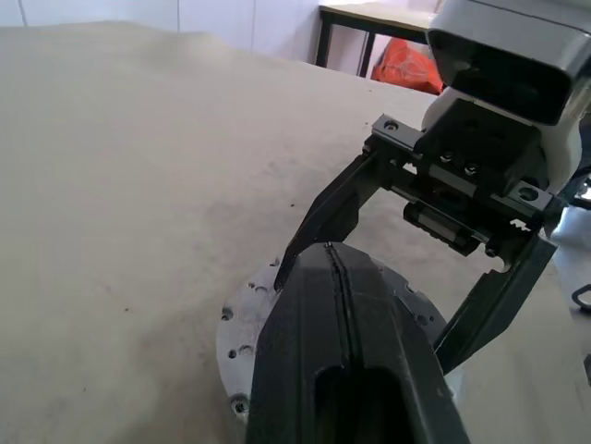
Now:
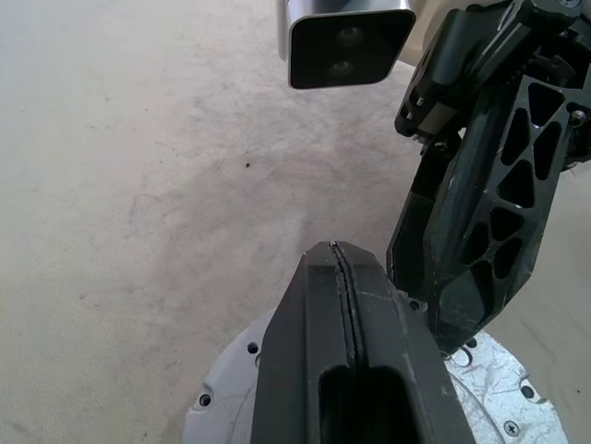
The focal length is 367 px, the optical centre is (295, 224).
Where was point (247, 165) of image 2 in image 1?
[292, 205]
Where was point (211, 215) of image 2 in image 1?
[258, 225]
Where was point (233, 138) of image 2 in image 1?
[287, 188]
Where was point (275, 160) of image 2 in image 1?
hidden
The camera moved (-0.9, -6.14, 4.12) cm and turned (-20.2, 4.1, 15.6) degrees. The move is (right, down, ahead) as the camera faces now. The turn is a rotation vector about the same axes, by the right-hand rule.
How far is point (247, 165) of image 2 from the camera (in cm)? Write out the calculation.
Same point in image 1: (292, 205)
Lens distortion: small
With the camera's turn undone = (292, 205) rotated by (20.2, -4.1, -15.6) degrees = (240, 74)
Parallax in y = 74 - 165 = -91 px
Pixels from centre = 74 - 224 = -150 px
Depth = (focal length * move down - pixels from centre * move ahead) / parallax = (367 * (-6.14) - (-150) * 4.12) / (-91) = (-2253.38 - (-618)) / (-91) = -1635.38 / (-91) = 18.0 cm
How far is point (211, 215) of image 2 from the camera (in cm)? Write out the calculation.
Same point in image 1: (258, 225)
Lens distortion: small
With the camera's turn undone = (258, 225) rotated by (20.2, -4.1, -15.6) degrees = (212, 106)
Parallax in y = 106 - 215 = -109 px
Pixels from centre = 106 - 224 = -118 px
Depth = (focal length * move down - pixels from centre * move ahead) / parallax = (367 * (-6.14) - (-118) * 4.12) / (-109) = (-2253.38 - (-486.16)) / (-109) = -1767.22 / (-109) = 16.2 cm
